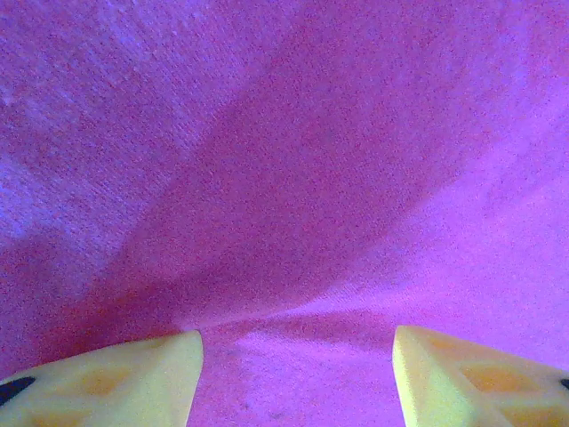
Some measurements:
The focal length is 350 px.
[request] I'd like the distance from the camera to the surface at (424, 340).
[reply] It's 0.079 metres away.
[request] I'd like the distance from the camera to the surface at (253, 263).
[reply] It's 0.087 metres away.
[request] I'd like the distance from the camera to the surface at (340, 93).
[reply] It's 0.076 metres away.
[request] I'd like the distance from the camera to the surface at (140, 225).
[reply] It's 0.073 metres away.
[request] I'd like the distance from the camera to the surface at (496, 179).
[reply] It's 0.106 metres away.
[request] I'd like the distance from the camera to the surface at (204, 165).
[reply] It's 0.072 metres away.
